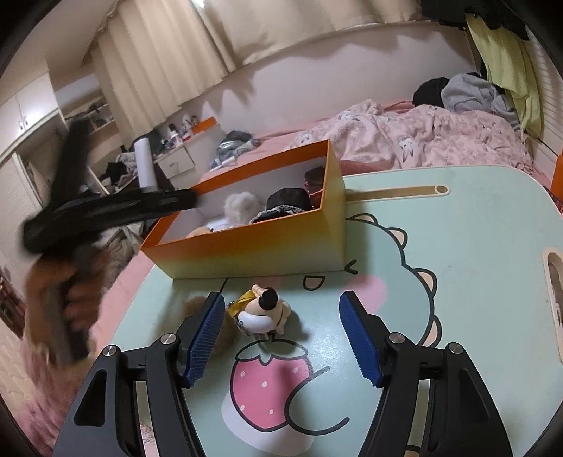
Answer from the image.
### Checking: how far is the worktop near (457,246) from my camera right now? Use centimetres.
It's 14.2 centimetres away.

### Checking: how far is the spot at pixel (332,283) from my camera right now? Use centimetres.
It's 17.6 centimetres away.

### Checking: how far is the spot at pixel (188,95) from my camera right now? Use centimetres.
It's 121.7 centimetres away.

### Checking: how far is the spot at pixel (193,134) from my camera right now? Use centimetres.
It's 137.1 centimetres away.

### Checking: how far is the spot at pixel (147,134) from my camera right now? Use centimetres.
It's 156.2 centimetres away.

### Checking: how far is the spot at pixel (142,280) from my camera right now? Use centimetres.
It's 71.7 centimetres away.

